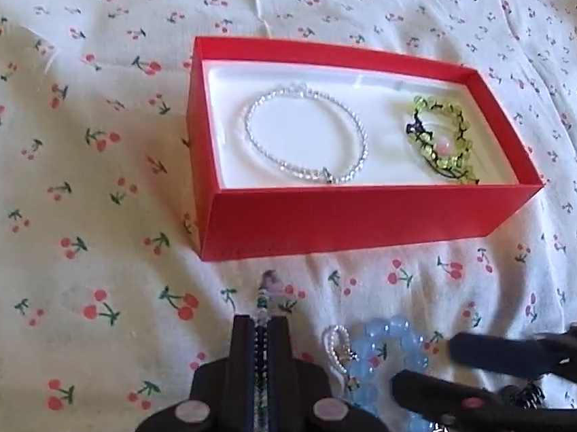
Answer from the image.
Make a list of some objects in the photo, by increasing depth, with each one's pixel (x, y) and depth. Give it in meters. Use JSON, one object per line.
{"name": "red box", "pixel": [232, 223], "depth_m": 0.165}
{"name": "clear bead bracelet", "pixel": [300, 90], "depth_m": 0.206}

